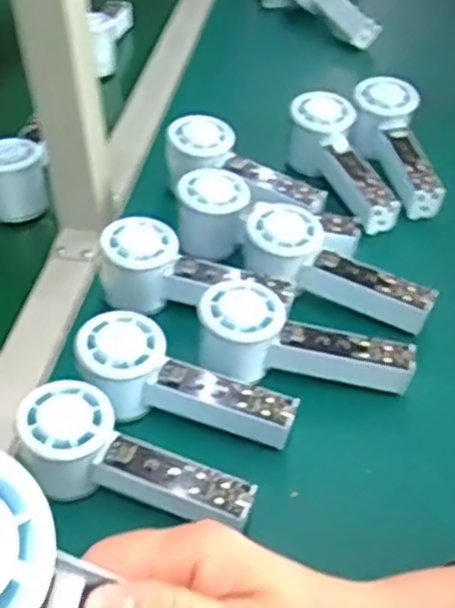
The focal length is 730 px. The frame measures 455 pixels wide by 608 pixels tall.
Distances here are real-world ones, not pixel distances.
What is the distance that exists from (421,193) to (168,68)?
38.1 centimetres

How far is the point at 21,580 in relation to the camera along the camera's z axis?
0.202 metres

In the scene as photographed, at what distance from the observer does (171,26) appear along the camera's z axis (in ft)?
3.140

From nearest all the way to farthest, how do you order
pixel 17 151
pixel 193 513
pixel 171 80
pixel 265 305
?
pixel 193 513
pixel 265 305
pixel 17 151
pixel 171 80

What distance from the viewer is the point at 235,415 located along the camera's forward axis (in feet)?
1.578

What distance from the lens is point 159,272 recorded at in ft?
1.855

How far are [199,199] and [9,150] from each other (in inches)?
7.50

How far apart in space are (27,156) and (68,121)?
0.318 feet

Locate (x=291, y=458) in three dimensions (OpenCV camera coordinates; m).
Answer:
(0.045, 0.108, 0.507)

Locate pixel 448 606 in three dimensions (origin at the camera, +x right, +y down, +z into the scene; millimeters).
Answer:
(87, 119, 286)

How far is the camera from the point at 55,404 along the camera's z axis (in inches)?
17.45

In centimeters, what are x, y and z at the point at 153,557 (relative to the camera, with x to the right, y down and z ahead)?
(-2.6, 8.9, 25.2)

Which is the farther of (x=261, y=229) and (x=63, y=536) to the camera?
(x=261, y=229)

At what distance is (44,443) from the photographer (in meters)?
0.427

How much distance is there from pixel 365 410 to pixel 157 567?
12.06 inches

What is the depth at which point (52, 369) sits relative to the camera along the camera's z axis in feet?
1.772

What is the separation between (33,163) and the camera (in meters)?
0.658

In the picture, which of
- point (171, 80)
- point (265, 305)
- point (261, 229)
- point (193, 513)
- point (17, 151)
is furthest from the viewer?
point (171, 80)

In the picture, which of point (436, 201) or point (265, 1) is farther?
point (265, 1)

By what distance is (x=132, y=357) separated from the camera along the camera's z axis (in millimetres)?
479

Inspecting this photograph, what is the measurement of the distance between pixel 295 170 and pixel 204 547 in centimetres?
55.1

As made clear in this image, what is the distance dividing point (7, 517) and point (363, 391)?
363 mm

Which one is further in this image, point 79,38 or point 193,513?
point 79,38
